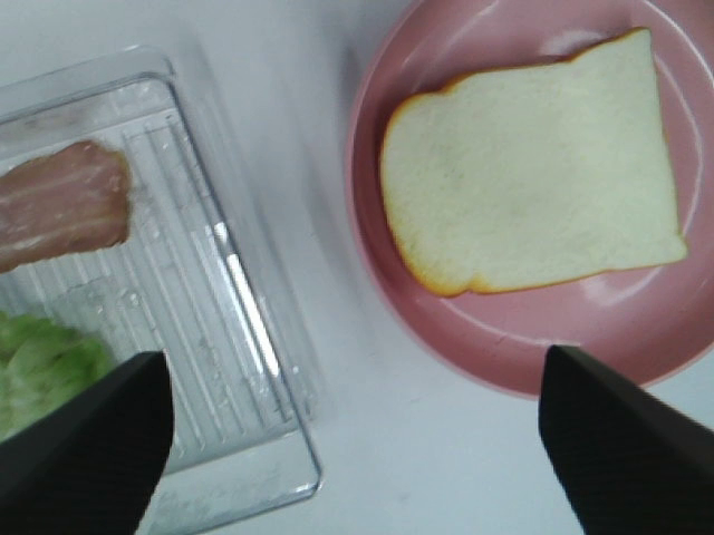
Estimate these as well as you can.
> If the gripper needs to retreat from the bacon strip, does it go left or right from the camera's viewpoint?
right
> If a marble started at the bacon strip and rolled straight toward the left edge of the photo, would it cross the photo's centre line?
no
